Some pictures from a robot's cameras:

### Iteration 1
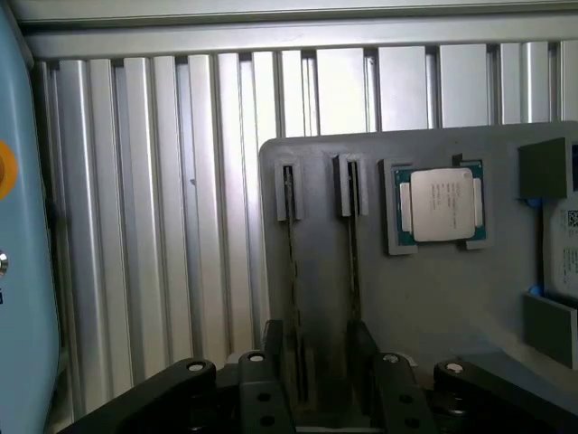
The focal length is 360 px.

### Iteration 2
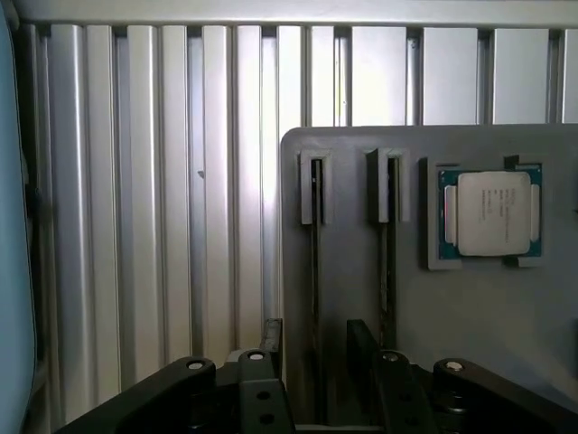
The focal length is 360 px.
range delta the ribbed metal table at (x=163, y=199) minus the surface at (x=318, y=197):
3.4 cm
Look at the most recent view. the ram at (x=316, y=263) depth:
19.1 cm
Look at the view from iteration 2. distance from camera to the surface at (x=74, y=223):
19.6 cm
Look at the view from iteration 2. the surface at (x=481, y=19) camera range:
19.5 cm
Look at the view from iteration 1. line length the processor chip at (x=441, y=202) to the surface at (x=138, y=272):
19.4 cm
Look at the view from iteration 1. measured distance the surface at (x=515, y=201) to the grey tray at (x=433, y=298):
8.0 cm
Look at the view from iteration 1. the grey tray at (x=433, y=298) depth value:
22.4 cm
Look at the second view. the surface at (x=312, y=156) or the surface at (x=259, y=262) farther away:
the surface at (x=259, y=262)
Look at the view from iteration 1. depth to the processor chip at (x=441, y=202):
20.9 cm
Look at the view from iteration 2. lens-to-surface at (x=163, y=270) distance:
20.0 cm
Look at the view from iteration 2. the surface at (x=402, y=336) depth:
19.2 cm
